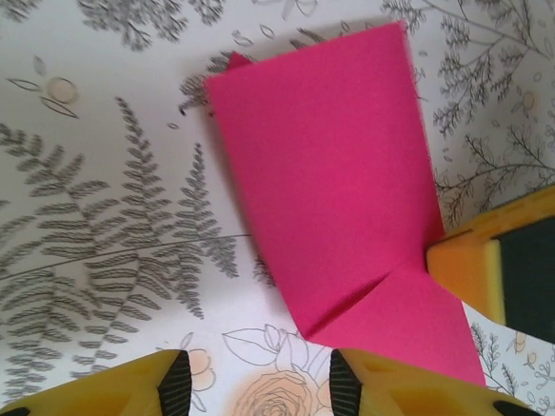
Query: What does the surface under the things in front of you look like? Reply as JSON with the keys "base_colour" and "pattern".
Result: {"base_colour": "white", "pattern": "ferns, leaves and flowers"}
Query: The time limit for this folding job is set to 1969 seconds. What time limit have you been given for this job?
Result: The time limit for this job is 1969 seconds.
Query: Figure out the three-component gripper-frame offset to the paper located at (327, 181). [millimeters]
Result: 27 millimeters to the right / 25 millimeters up / 70 millimeters forward
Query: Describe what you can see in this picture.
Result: A folded bright pink sheet lies on a white surface printed with ferns and flowers, with a yellow and black object at the right edge and two yellow and black gripper fingers at the bottom.
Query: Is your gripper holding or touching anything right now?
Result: No, the gripper's fingers at the bottom of the view are apart with nothing held between them.
